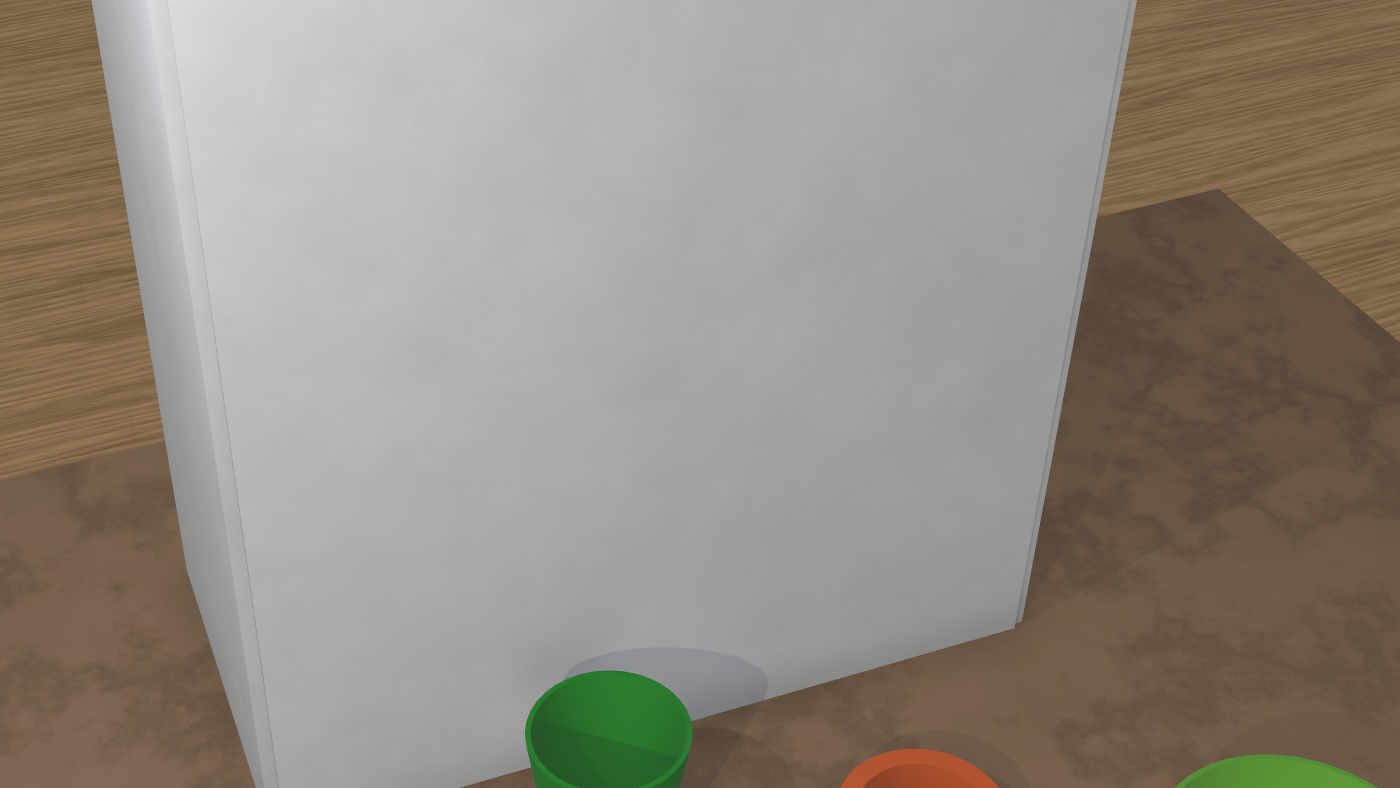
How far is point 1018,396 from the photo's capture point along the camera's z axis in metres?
1.15

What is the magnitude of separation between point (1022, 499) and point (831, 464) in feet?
0.48

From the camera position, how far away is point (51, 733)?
1185 millimetres

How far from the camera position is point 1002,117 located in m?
1.02

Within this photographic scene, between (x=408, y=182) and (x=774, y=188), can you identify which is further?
(x=774, y=188)

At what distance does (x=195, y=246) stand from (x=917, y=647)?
0.56 metres

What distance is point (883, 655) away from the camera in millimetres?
1245

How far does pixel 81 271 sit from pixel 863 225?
2.13 meters

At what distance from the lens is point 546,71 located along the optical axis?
901 mm

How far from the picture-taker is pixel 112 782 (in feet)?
3.80

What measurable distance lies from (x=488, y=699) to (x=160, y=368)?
263mm

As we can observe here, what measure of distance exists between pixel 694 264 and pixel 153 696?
456 mm

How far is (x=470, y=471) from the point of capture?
3.360ft

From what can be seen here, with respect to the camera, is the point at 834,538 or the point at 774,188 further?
the point at 834,538

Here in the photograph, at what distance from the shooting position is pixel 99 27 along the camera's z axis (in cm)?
103.9

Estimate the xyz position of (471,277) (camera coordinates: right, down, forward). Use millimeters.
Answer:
(-107, -55, 952)

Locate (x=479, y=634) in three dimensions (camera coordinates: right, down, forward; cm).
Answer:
(-11.9, 13.0, 109.6)

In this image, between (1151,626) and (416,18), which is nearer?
(416,18)

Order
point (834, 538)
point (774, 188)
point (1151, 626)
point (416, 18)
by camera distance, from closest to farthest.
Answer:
1. point (416, 18)
2. point (774, 188)
3. point (834, 538)
4. point (1151, 626)

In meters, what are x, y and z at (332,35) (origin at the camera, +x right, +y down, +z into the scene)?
(-0.154, -0.150, 0.850)

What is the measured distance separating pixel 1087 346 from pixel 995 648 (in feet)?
1.10

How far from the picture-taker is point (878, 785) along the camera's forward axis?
1.16m

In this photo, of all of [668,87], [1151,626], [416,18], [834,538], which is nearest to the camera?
[416,18]
